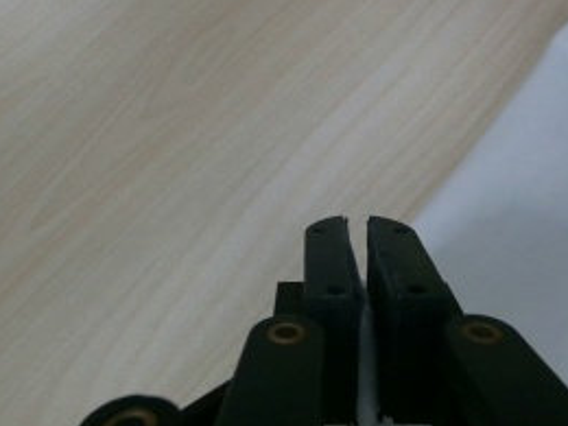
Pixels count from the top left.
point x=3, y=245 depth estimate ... 22.8 centimetres
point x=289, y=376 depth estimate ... 6.3 centimetres
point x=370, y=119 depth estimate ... 22.0 centimetres
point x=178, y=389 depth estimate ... 20.7 centimetres
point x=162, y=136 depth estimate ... 23.0 centimetres
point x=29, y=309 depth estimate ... 22.1 centimetres
